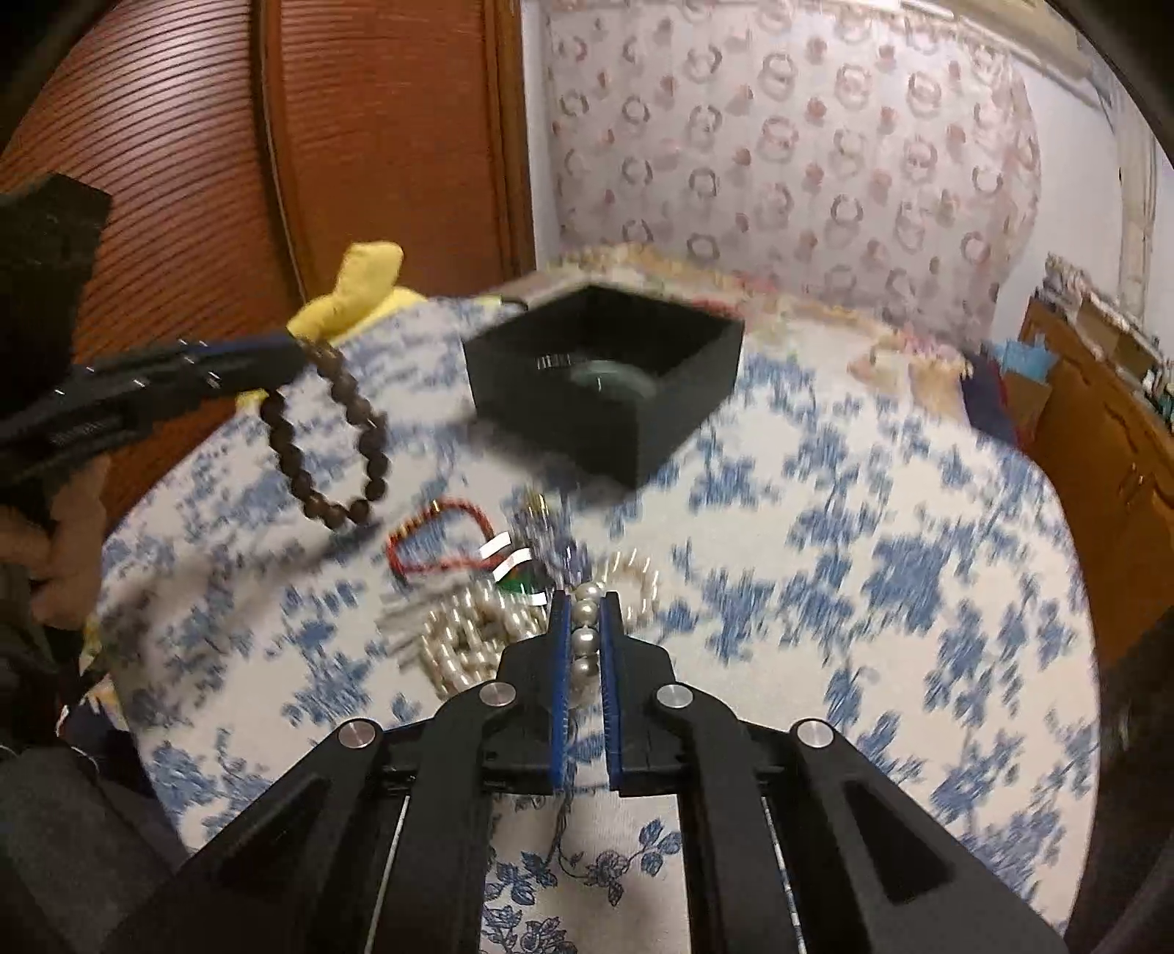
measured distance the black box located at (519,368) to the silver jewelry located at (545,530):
91 mm
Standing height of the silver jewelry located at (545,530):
17 mm
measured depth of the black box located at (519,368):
234 mm
